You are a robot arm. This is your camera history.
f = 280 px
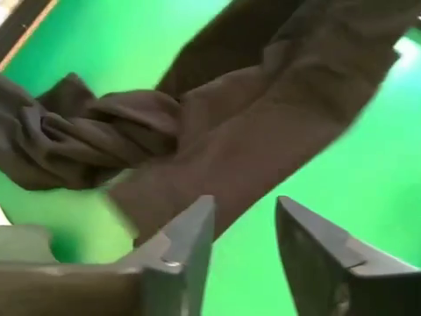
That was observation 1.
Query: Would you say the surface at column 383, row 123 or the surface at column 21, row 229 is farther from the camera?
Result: The surface at column 383, row 123 is farther.
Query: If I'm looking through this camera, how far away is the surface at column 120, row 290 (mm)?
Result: 35mm from the camera.
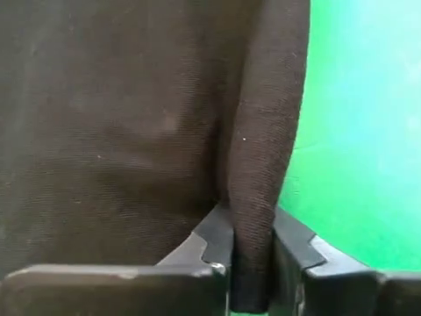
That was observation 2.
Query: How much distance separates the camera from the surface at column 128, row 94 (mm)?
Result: It's roughly 130mm from the lens.
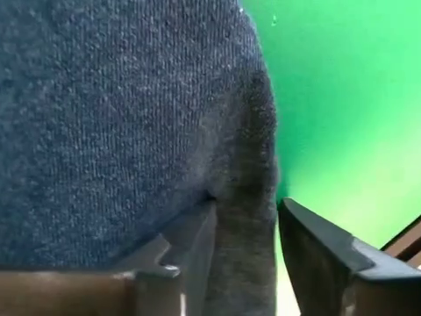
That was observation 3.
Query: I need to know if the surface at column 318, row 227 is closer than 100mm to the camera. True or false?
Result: true
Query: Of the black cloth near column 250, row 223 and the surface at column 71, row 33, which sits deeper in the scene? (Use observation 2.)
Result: That's the surface at column 71, row 33.
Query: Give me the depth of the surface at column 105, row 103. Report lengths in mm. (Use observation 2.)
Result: The surface at column 105, row 103 sits about 130mm away.
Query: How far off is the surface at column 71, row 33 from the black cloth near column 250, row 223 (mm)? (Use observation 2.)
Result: Somewhere around 126mm.
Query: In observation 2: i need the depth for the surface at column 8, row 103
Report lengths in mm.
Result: About 136mm from the camera.
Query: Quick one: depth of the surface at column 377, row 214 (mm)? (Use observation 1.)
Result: Approximately 433mm.
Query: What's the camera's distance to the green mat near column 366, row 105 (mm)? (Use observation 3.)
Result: I'd estimate 91mm.
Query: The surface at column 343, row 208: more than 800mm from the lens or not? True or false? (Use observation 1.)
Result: false
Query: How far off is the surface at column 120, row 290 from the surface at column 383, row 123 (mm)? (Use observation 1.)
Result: I get 535mm.
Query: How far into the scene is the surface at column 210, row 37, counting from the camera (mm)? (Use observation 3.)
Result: Close to 77mm.
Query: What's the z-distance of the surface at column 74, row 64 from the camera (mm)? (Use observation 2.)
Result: Roughly 136mm from the viewpoint.
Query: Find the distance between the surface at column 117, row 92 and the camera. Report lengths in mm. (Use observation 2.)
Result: Somewhere near 131mm.
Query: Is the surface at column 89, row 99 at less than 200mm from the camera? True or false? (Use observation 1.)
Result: false
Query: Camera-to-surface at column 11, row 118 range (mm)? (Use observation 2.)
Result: 134mm.
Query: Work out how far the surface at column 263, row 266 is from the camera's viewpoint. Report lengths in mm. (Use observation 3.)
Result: I'd say 107mm.
